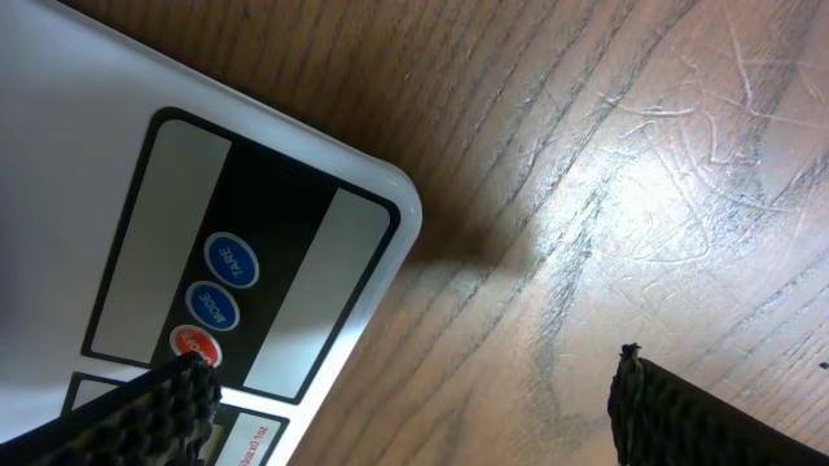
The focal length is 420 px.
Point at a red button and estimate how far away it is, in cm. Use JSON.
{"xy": [191, 338], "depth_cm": 10.6}
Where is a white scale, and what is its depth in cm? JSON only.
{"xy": [209, 232], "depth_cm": 9.4}
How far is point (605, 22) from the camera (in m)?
0.102
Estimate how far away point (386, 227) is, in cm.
10.1
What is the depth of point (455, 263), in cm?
12.4
